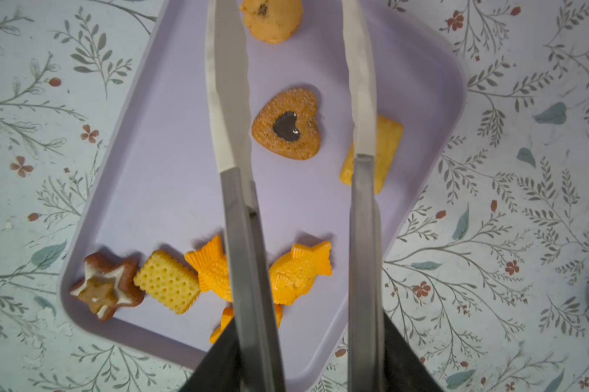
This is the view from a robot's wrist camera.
Prompt: Check the distance from my fingertips to the cookie at <285, 127>.
A: 0.294 m
B: 0.193 m
C: 0.083 m
D: 0.127 m
Response: D

